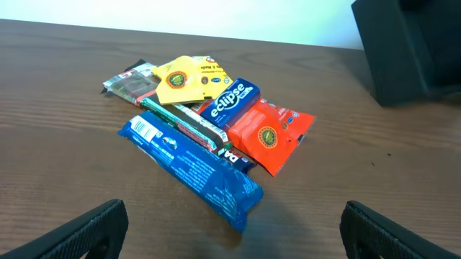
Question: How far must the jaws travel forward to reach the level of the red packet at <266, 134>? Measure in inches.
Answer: I'd say 7.5 in.

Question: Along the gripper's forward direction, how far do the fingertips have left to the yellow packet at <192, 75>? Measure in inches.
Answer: Approximately 9.5 in.

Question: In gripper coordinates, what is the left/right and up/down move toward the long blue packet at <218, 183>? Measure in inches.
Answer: Aligning the claw with the long blue packet at <218, 183> in the tool frame takes 0.5 in left and 2.9 in down.

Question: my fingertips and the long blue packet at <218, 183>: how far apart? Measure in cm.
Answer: The long blue packet at <218, 183> is 13.4 cm away.

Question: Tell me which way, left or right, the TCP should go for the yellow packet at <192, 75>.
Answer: Left!

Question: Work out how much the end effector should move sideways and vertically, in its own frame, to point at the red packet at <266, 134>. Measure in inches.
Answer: To center the red packet at <266, 134> on the tool axis, the gripper moves 1.7 in right and 2.5 in down.

